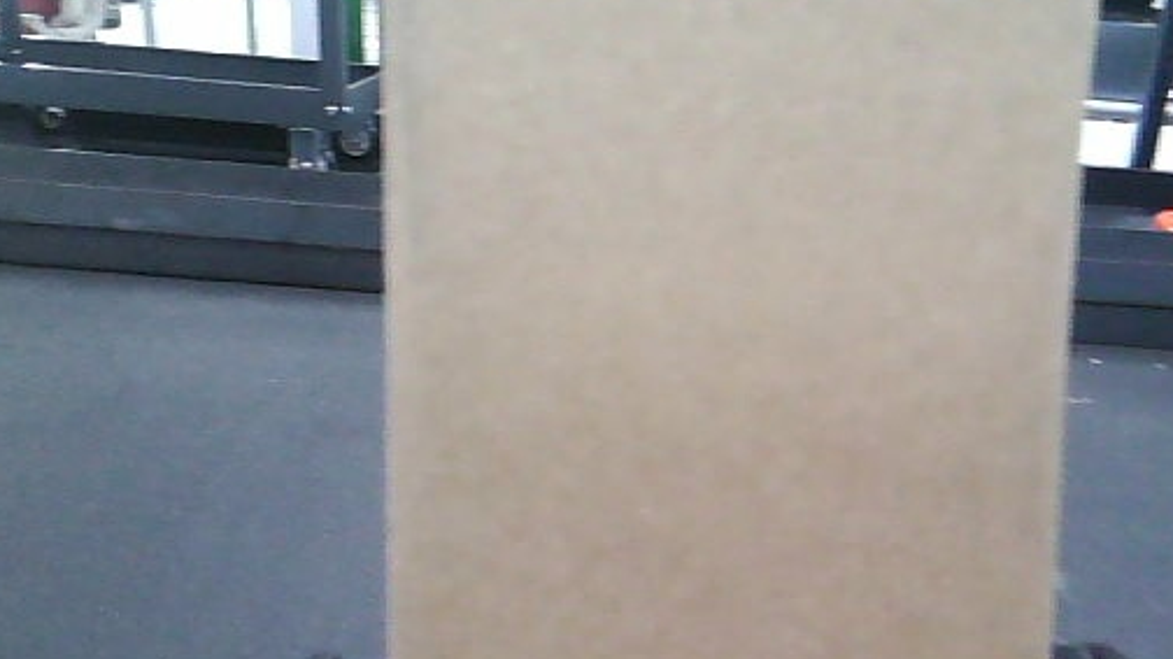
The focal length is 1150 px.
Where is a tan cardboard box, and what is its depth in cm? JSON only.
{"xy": [720, 357], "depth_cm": 8.6}
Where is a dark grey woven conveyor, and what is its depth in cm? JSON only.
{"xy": [140, 452], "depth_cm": 73.8}
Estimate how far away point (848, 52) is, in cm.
8.3
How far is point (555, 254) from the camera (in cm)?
8.5
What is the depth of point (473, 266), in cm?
8.5
